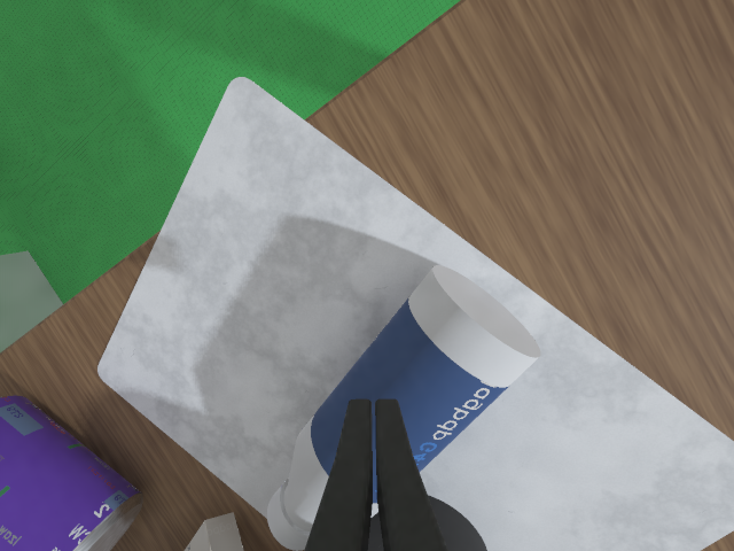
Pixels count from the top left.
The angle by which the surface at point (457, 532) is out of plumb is 4°.
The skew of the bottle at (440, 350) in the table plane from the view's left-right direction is 55°.
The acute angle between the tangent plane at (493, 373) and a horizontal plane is 28°.
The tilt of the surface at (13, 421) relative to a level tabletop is 78°.
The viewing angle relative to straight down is 20°.
